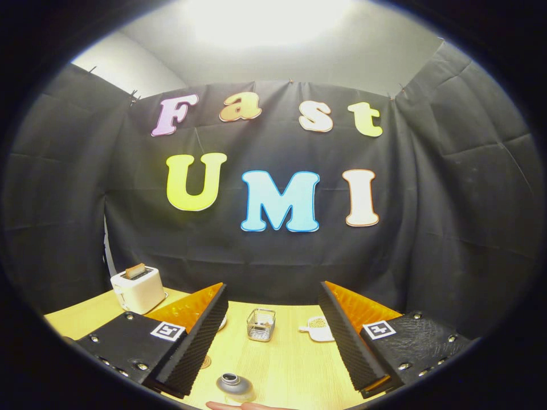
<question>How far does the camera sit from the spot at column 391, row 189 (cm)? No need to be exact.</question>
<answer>The camera is 80 cm from the spot at column 391, row 189.</answer>
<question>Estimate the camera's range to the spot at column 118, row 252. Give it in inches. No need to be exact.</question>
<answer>Somewhere near 32 in.</answer>
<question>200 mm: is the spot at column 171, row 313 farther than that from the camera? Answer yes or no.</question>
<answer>No.</answer>
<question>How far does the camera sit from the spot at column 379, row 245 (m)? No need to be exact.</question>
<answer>It's about 0.77 m away.</answer>
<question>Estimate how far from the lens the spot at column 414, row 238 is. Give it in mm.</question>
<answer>Maybe 711 mm.</answer>
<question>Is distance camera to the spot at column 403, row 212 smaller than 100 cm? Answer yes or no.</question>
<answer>Yes.</answer>
